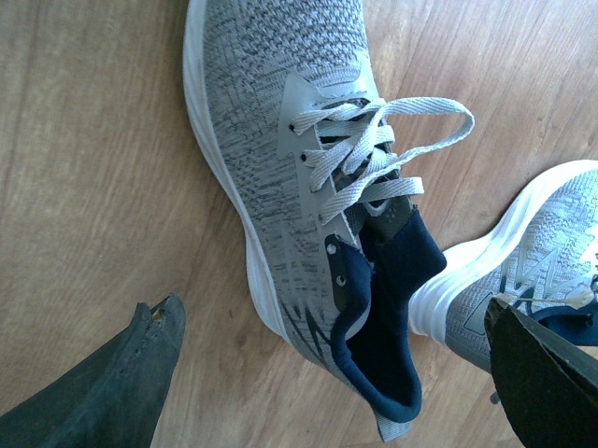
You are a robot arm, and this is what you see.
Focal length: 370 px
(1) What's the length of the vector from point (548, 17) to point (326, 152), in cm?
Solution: 25.8 cm
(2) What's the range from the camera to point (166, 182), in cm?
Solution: 21.0 cm
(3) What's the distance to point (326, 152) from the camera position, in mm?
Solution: 156 mm
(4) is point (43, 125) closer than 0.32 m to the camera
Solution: yes
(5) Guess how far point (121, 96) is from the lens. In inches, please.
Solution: 7.3 in
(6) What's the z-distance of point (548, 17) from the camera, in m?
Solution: 0.284 m
